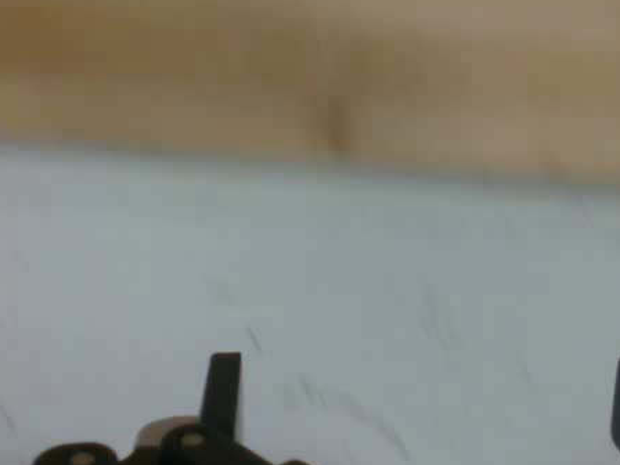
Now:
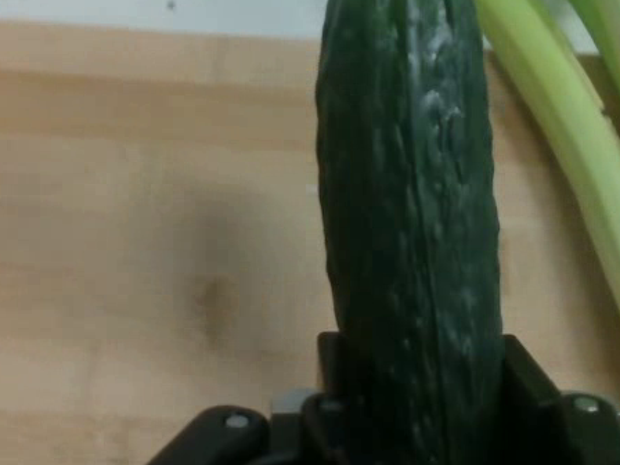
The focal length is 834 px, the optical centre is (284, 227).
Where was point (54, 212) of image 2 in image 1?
out of view
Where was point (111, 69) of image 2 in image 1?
out of view
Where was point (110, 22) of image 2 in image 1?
out of view
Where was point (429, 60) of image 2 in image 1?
out of view
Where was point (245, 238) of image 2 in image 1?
out of view
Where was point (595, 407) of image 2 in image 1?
on the gripper
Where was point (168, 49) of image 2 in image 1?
out of view
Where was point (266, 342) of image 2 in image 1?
out of view
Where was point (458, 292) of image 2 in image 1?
out of view
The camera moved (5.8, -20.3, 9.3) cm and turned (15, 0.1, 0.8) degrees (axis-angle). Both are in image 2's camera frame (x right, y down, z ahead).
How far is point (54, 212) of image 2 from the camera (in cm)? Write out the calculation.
In image 1: out of view, so can't triangulate
Estimated depth ≈ 28.1 cm
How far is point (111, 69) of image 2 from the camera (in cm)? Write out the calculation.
In image 1: out of view, so can't triangulate
Estimated depth ≈ 29.7 cm
